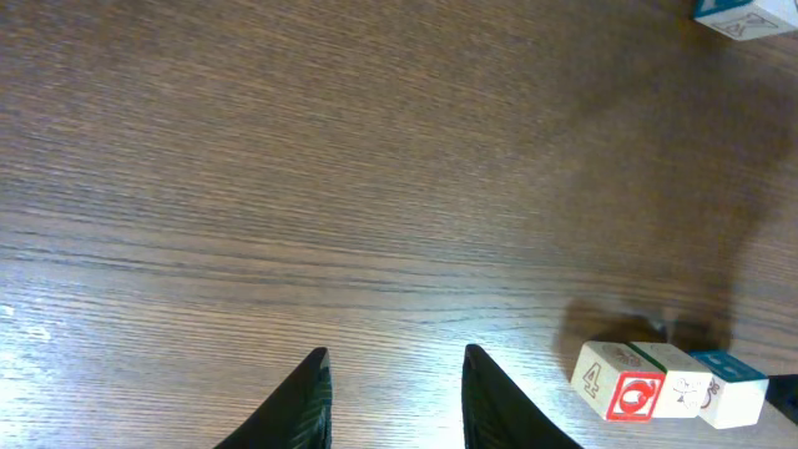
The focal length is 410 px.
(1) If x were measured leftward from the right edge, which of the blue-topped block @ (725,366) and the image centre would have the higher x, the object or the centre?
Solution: The centre.
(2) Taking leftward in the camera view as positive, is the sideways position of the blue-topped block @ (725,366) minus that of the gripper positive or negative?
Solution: Negative.
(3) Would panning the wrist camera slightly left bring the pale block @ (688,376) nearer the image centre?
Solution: No.
